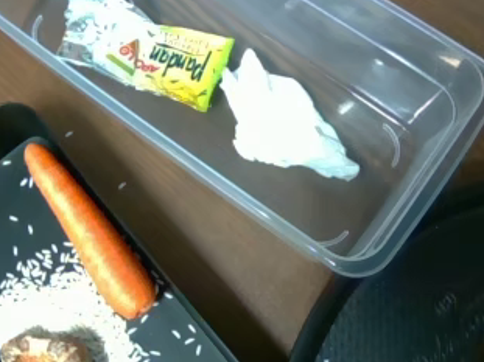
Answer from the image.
If each object's y is its pixel distance from the top edge of the image, which is nearer zero, the orange carrot or the white tissue? the white tissue
Would the centre of the photo get closer to the orange carrot if the orange carrot were nudged slightly rightward? yes
Which side edge of the image does the orange carrot manage to be nearer to than the white tissue, left or right? left
